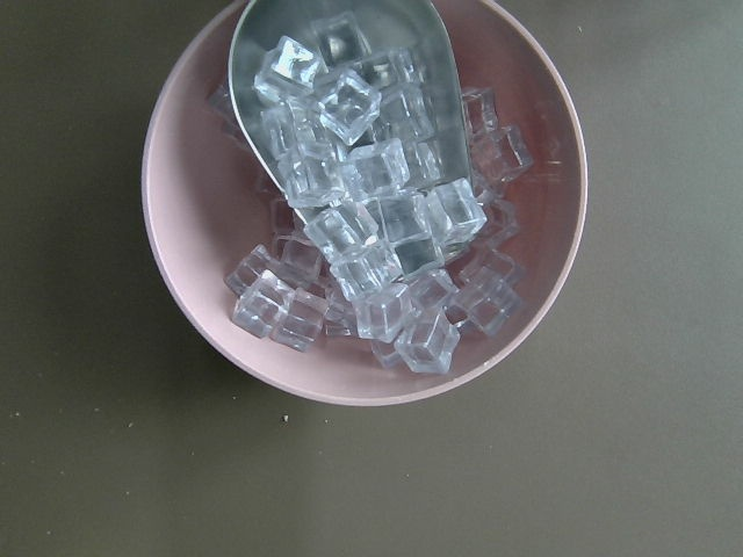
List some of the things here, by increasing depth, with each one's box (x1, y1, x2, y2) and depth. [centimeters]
- metal scoop: [229, 0, 470, 191]; 23.4 cm
- clear ice cube: [340, 138, 410, 201]; 23.7 cm
- clear ice cube: [318, 68, 381, 145]; 23.8 cm
- clear ice cube: [254, 36, 325, 104]; 24.0 cm
- clear ice cube: [426, 179, 486, 245]; 24.2 cm
- clear ice cube: [312, 12, 369, 67]; 24.2 cm
- clear ice cube: [279, 143, 346, 208]; 24.5 cm
- clear ice cube: [374, 84, 435, 143]; 24.7 cm
- clear ice cube: [395, 311, 460, 375]; 24.7 cm
- clear ice cube: [304, 201, 377, 262]; 24.8 cm
- clear ice cube: [331, 243, 402, 301]; 25.1 cm
- clear ice cube: [353, 283, 412, 342]; 25.6 cm
- clear ice cube: [447, 268, 521, 337]; 26.0 cm
- clear ice cube: [409, 269, 459, 312]; 26.1 cm
- clear ice cube: [232, 270, 294, 338]; 26.8 cm
- clear ice cube: [270, 289, 327, 352]; 27.8 cm
- pink bowl: [143, 0, 587, 406]; 27.9 cm
- clear ice cube: [470, 125, 534, 183]; 28.2 cm
- clear ice cube: [462, 88, 498, 138]; 28.5 cm
- clear ice cube: [225, 245, 275, 296]; 29.1 cm

